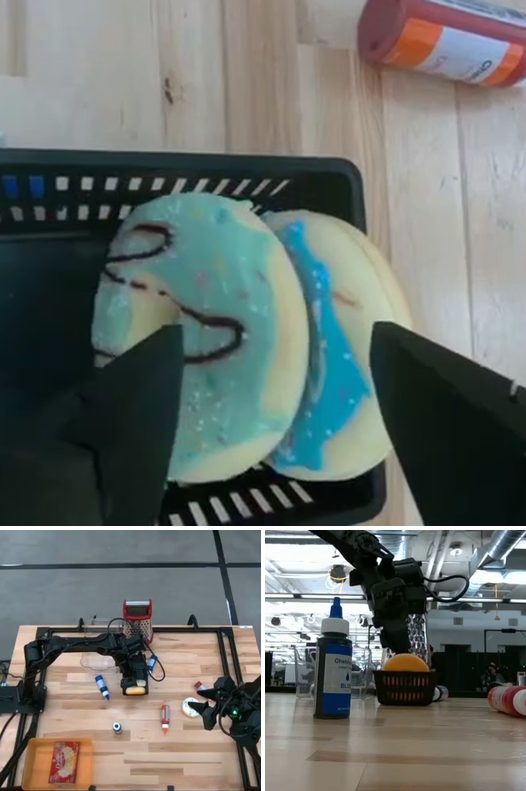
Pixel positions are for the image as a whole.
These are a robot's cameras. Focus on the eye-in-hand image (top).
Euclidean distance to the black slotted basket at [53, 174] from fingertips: 81 millimetres
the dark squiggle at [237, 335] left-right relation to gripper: left
